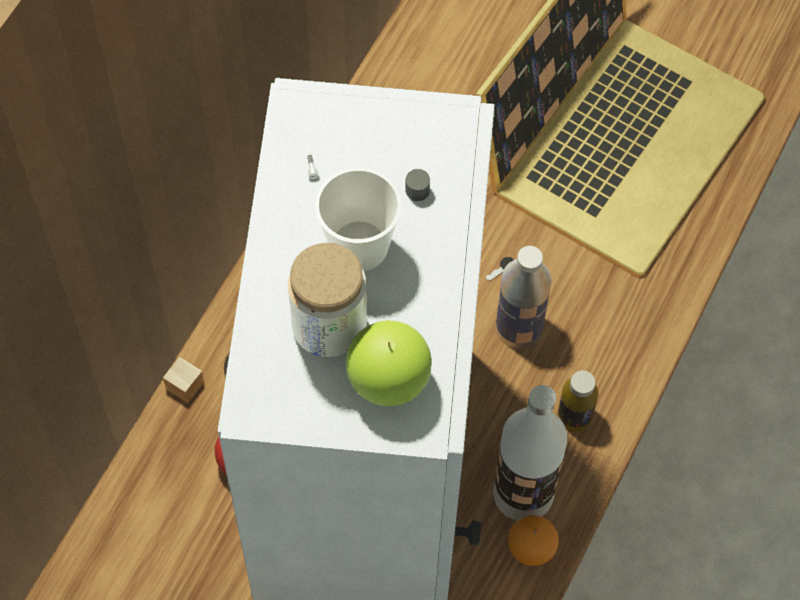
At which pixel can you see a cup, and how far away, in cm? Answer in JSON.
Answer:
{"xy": [359, 213], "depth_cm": 179.3}

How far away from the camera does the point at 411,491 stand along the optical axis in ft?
5.842

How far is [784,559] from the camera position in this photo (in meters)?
3.140

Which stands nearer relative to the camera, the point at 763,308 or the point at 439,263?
the point at 439,263

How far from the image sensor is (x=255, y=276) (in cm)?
178.0

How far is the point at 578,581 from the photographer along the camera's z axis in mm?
3119

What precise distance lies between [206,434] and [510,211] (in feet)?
1.688

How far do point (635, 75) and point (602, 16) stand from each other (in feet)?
0.326

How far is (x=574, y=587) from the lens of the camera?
311.4 cm

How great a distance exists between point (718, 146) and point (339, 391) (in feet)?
3.239

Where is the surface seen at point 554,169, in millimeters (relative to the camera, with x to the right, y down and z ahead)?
(211, -178, 2507)

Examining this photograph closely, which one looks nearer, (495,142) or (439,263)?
(439,263)

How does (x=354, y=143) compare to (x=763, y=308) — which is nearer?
(x=354, y=143)

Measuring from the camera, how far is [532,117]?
8.148 ft

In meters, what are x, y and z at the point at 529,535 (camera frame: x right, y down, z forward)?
(0.157, 0.285, 2.227)

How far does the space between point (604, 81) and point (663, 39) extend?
114 millimetres

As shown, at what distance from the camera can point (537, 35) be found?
238.4 centimetres

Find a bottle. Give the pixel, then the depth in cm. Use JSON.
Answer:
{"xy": [523, 299], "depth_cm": 227.5}

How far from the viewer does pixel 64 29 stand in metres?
2.276
